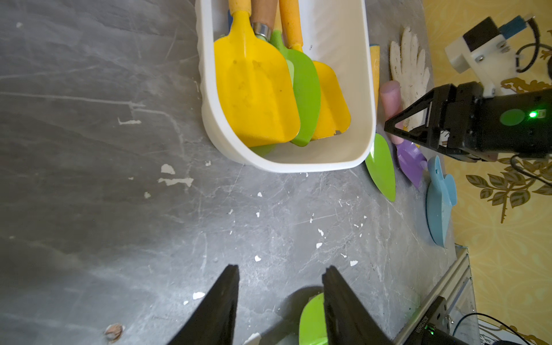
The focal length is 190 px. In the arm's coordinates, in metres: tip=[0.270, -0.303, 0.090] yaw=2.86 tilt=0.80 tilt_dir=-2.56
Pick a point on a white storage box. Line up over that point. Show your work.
White storage box: pixel (334, 26)
Going straight down, the gripper lands at: (221, 239)
Gap right in the picture ≈ 0.114 m
Gap up in the picture ≈ 0.213 m
Picture right, in the arm's axes = (cos(yaw), sin(yaw)) = (cos(2.86), sin(2.86)) = (-0.961, 0.278)
Picture up, in the arm's axes = (-sin(yaw), cos(yaw)) = (-0.278, -0.961)
Move = gap right · picture right + gap up · picture up = 0.114 · (-0.961, 0.278) + 0.213 · (-0.278, -0.961) = (-0.169, -0.173) m
New position = tip + move = (0.270, -0.303) + (-0.169, -0.173) = (0.101, -0.476) m
Distance to move = √((-0.169)² + (-0.173)²) = 0.242 m
Already lined up (within 0.02 m)? 0.242 ≥ 0.02, so no
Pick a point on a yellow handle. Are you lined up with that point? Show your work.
Yellow handle: pixel (294, 17)
Going straight down, the gripper lands at: (221, 239)
Gap right in the picture ≈ 0.063 m
Gap up in the picture ≈ 0.207 m
Picture right, in the arm's axes = (cos(yaw), sin(yaw)) = (cos(2.86), sin(2.86)) = (-0.961, 0.278)
Picture up, in the arm's axes = (-sin(yaw), cos(yaw)) = (-0.278, -0.961)
Move = gap right · picture right + gap up · picture up = 0.063 · (-0.961, 0.278) + 0.207 · (-0.278, -0.961) = (-0.118, -0.181) m
New position = tip + move = (0.270, -0.303) + (-0.118, -0.181) = (0.152, -0.484) m
Distance to move = √((-0.118)² + (-0.181)²) = 0.216 m
Lined up (within 0.02 m)? 0.216 ≥ 0.02, so no
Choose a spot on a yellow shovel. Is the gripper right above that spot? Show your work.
Yellow shovel: pixel (254, 80)
Going straight down, the gripper lands at: (221, 239)
Gap right in the picture ≈ 0.016 m
Gap up in the picture ≈ 0.127 m
Picture right, in the arm's axes = (cos(yaw), sin(yaw)) = (cos(2.86), sin(2.86)) = (-0.961, 0.278)
Picture up, in the arm's axes = (-sin(yaw), cos(yaw)) = (-0.278, -0.961)
Move = gap right · picture right + gap up · picture up = 0.016 · (-0.961, 0.278) + 0.127 · (-0.278, -0.961) = (-0.051, -0.118) m
New position = tip + move = (0.270, -0.303) + (-0.051, -0.118) = (0.219, -0.421) m
Distance to move = √((-0.051)² + (-0.118)²) = 0.129 m
Lined up (within 0.02 m)? 0.129 ≥ 0.02, so no
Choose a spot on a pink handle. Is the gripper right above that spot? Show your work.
Pink handle: pixel (389, 90)
Going straight down, the gripper lands at: (221, 239)
Gap right in the picture ≈ 0.254 m
Gap up in the picture ≈ 0.184 m
Picture right, in the arm's axes = (cos(yaw), sin(yaw)) = (cos(2.86), sin(2.86)) = (-0.961, 0.278)
Picture up, in the arm's axes = (-sin(yaw), cos(yaw)) = (-0.278, -0.961)
Move = gap right · picture right + gap up · picture up = 0.254 · (-0.961, 0.278) + 0.184 · (-0.278, -0.961) = (-0.295, -0.106) m
New position = tip + move = (0.270, -0.303) + (-0.295, -0.106) = (-0.025, -0.409) m
Distance to move = √((-0.295)² + (-0.106)²) = 0.313 m
Lined up (within 0.02 m)? 0.313 ≥ 0.02, so no
